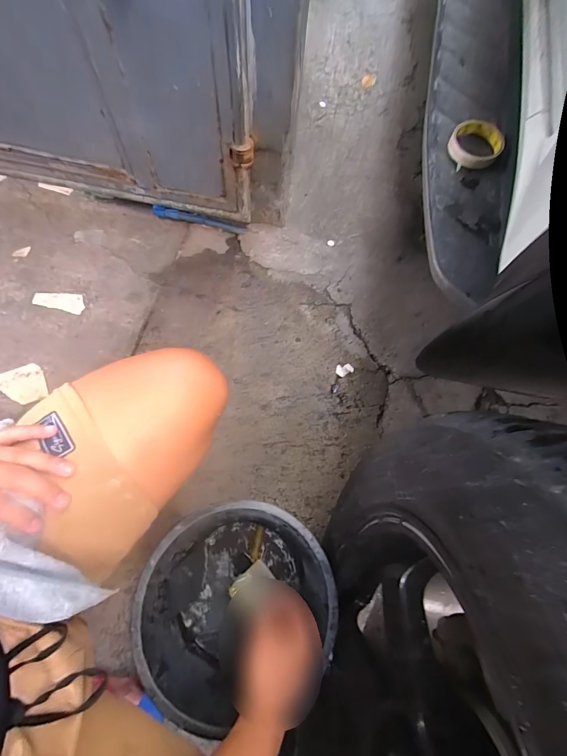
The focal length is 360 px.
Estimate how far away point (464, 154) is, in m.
0.591
